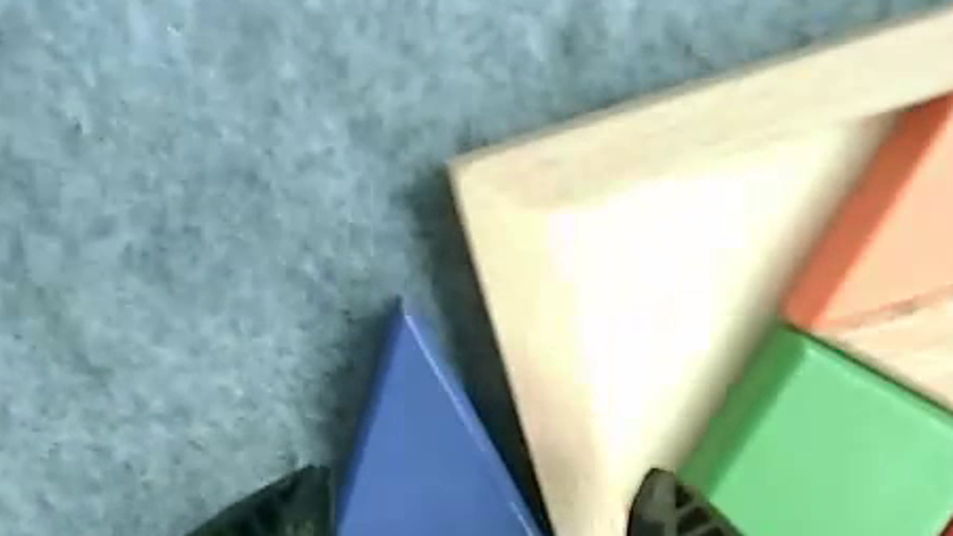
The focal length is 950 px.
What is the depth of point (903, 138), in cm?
12.4
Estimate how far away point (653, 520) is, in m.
0.109
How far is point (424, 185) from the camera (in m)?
0.127
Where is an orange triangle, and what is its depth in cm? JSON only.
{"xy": [947, 210], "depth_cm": 12.2}
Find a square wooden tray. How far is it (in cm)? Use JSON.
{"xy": [640, 231], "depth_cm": 12.7}
